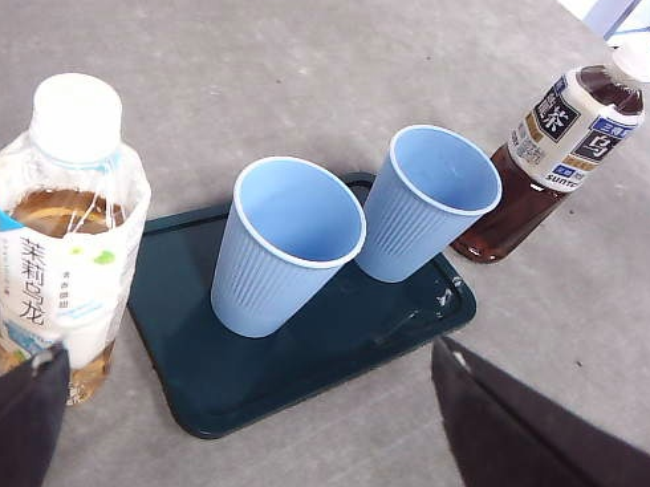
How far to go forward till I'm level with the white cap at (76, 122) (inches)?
4.5 in
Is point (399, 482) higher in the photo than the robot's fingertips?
No
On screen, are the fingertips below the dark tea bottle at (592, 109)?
Yes
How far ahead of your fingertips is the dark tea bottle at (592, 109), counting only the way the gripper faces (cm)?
32.7 cm
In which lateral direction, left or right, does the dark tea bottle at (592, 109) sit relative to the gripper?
Right
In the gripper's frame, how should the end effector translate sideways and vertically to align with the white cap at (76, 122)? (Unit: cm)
Left: 6.6 cm, up: 2.5 cm
